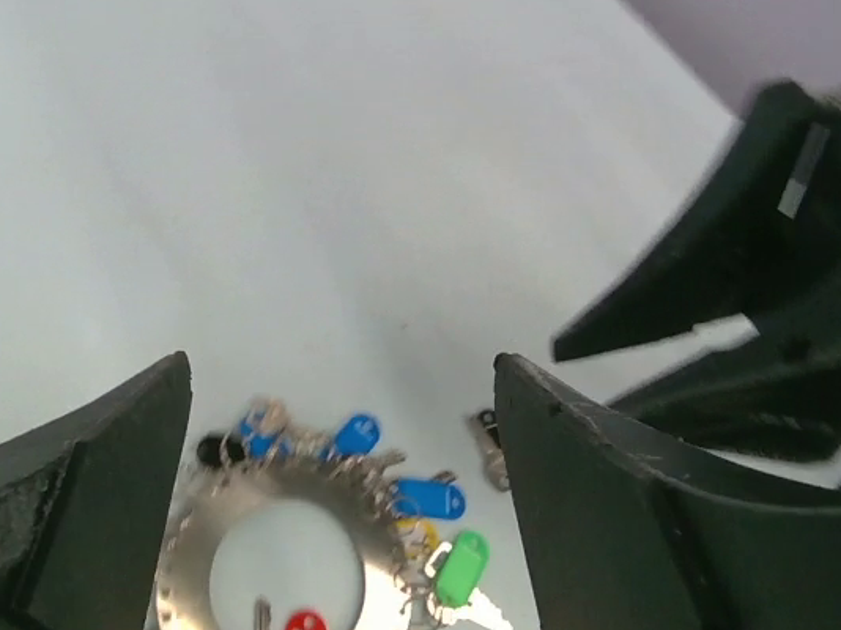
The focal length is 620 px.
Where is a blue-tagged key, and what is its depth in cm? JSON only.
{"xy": [433, 500], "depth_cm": 37.1}
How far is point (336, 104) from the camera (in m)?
0.55
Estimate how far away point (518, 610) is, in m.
0.36
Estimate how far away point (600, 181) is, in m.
0.59
